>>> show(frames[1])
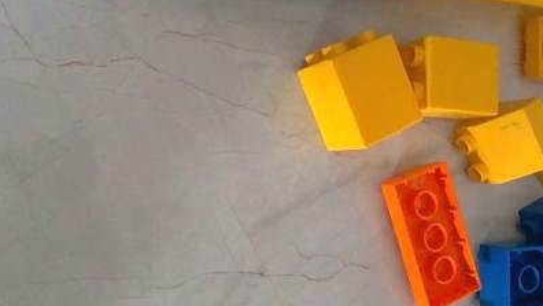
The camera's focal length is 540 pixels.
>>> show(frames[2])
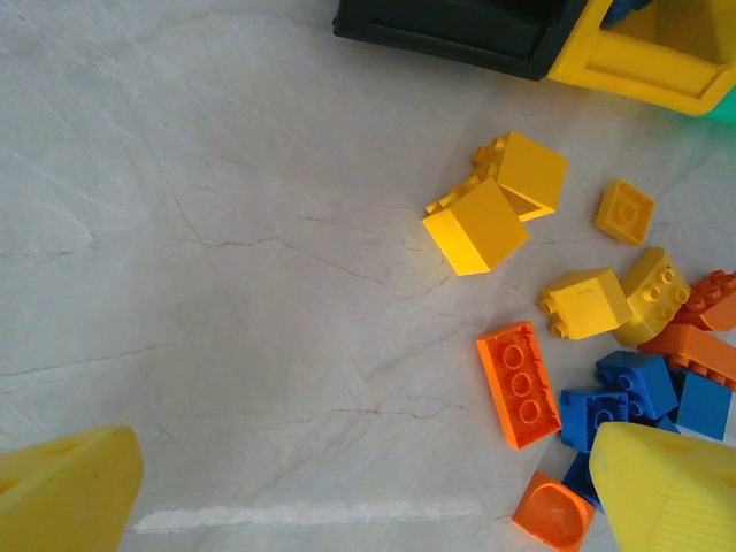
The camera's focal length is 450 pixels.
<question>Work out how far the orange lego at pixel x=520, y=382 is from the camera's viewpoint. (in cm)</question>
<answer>approximately 25.2 centimeters</answer>
